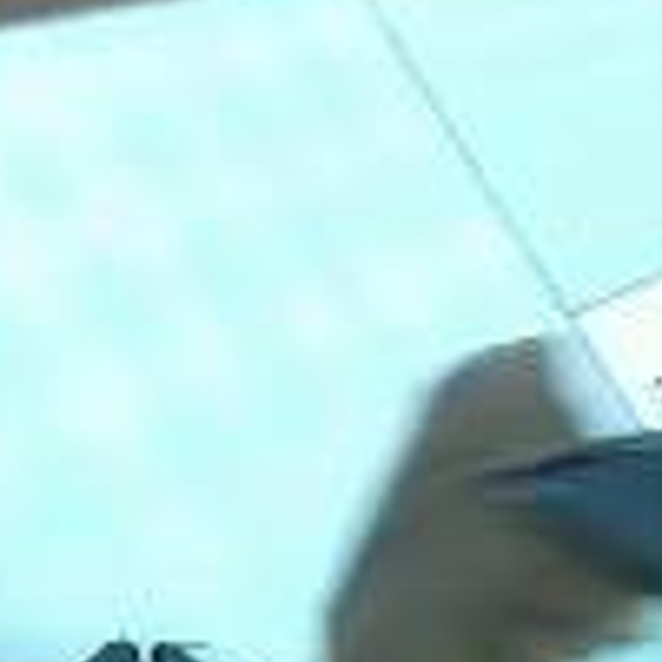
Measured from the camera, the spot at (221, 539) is 28.6 in away.
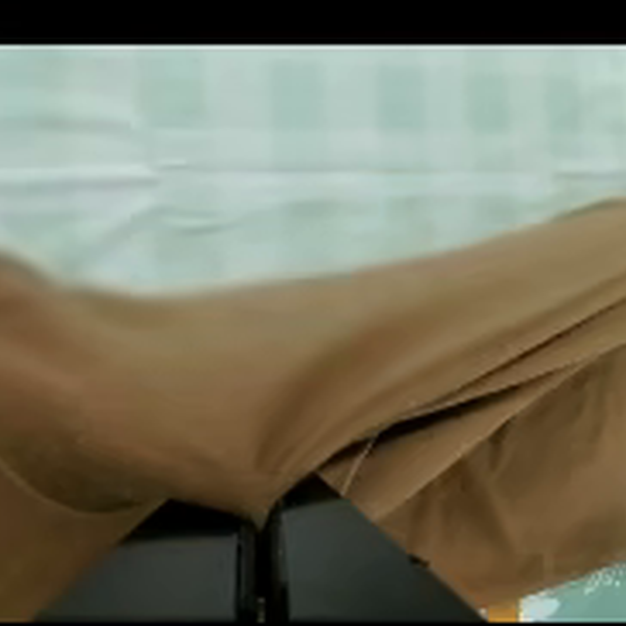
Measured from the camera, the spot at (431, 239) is 19.8 in away.
